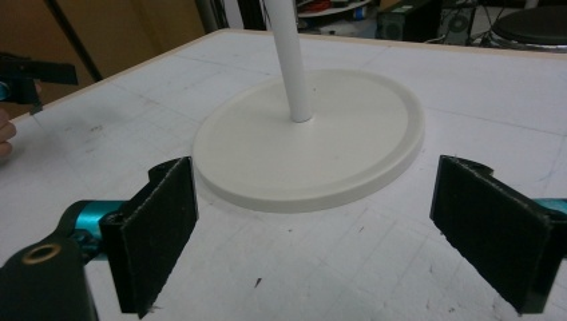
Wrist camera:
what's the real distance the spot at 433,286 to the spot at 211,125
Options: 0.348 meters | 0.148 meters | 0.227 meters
0.227 meters
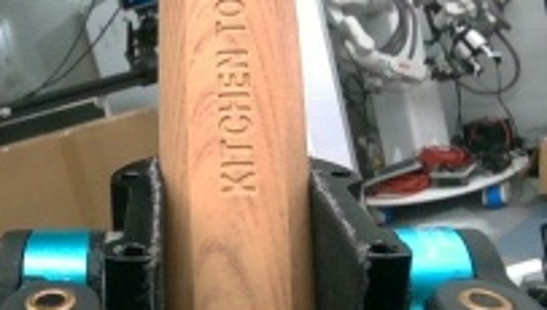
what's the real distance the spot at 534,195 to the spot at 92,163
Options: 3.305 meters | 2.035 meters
2.035 meters
